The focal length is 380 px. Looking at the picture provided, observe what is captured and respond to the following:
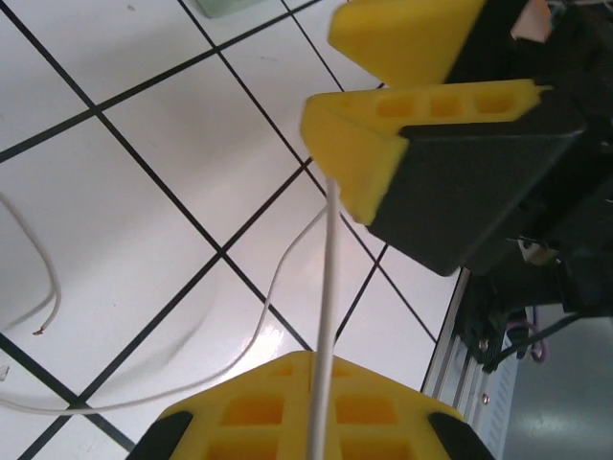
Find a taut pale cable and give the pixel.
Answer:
[326, 288]

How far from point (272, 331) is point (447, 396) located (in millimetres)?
191

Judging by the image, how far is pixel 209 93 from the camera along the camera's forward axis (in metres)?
0.245

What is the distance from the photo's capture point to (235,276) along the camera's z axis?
225 millimetres

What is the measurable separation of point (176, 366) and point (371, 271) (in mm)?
169

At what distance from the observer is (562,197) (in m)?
0.103

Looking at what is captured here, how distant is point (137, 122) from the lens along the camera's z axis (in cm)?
20.8

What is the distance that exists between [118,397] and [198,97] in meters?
0.175

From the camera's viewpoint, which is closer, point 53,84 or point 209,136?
point 53,84

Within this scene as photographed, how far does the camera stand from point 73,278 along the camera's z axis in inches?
6.73

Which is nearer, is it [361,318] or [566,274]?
[361,318]

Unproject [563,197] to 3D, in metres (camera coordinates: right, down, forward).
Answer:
(0.071, -0.009, 0.103)

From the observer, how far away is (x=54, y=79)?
0.186m

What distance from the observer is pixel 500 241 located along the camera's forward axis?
4.44 inches

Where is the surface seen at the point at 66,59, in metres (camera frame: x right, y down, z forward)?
(-0.122, -0.088, 0.192)

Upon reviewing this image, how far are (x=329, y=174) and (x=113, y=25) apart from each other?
0.181 meters

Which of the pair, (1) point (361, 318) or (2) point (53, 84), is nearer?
(2) point (53, 84)

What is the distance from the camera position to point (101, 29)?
0.680ft
